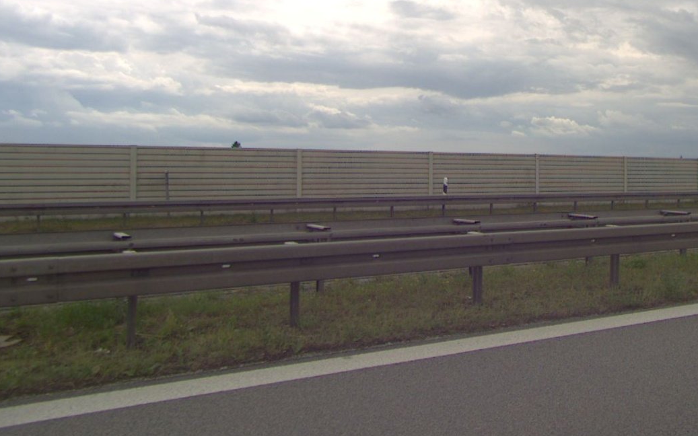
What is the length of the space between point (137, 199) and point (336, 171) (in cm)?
667

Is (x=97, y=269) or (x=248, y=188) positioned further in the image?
(x=248, y=188)

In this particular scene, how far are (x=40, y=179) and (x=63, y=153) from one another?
0.87 m

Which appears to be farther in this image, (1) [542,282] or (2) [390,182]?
(2) [390,182]

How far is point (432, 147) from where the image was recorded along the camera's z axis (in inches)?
928

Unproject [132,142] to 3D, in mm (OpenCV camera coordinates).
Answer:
(-6121, -2110, 19289)

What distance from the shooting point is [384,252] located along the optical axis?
19.5ft

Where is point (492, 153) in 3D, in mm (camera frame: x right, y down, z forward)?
(5459, -2336, 24746)

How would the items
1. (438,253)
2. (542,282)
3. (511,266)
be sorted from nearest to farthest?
1. (438,253)
2. (542,282)
3. (511,266)

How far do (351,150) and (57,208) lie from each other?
9.10 meters

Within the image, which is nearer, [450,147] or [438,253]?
[438,253]

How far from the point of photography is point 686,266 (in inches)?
339

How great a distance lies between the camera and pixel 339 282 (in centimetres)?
733

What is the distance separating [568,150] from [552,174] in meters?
1.30

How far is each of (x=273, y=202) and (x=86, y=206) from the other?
4878 millimetres

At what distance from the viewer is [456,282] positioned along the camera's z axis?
298 inches

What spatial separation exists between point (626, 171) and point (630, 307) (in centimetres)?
2369

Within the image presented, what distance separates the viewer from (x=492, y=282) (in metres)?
7.41

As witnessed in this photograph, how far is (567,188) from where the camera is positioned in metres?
24.2

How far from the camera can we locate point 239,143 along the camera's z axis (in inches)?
809

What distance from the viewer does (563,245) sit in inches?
270

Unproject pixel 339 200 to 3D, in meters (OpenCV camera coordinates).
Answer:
(-0.25, -0.53, 20.24)

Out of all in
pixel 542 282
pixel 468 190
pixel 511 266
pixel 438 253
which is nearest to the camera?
pixel 438 253
